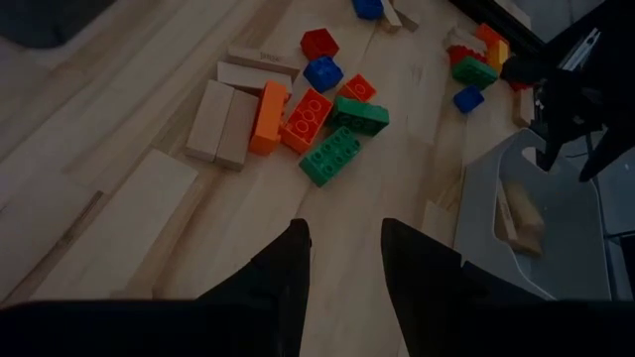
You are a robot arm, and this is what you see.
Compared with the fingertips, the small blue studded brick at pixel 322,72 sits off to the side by 0.3 in to the left.
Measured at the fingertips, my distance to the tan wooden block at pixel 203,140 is 8.2 in.
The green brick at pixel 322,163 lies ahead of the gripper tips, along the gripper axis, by 8.1 in.
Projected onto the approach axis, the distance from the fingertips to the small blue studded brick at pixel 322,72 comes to 11.1 in.
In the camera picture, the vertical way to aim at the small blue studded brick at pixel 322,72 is up.
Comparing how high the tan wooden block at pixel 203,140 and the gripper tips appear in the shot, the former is higher.
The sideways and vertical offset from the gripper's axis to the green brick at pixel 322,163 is 0.3 in to the left and 1.4 in down.
